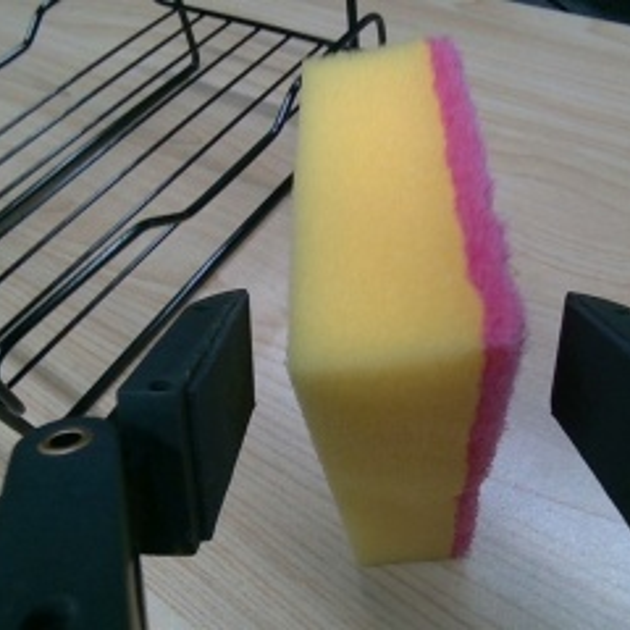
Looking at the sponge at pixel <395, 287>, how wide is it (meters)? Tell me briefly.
0.029 metres, roughly.
